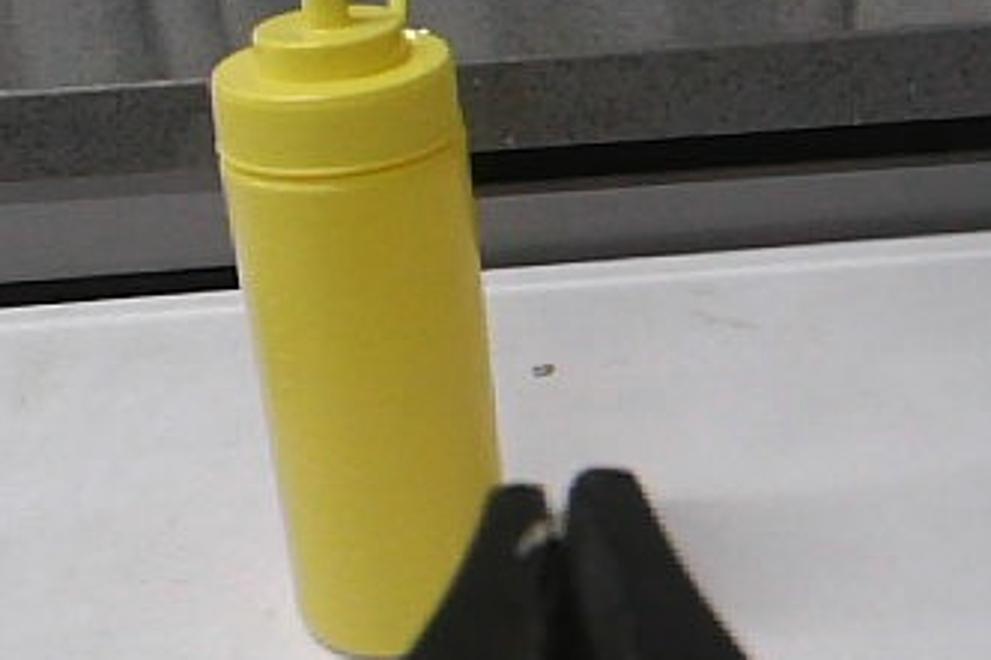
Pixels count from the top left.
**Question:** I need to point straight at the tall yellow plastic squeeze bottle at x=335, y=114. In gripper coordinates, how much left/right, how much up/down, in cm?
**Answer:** Go 5.4 cm to the left and 3.0 cm down.

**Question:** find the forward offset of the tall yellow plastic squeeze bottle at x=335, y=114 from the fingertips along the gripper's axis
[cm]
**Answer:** About 22.0 cm, forward only.

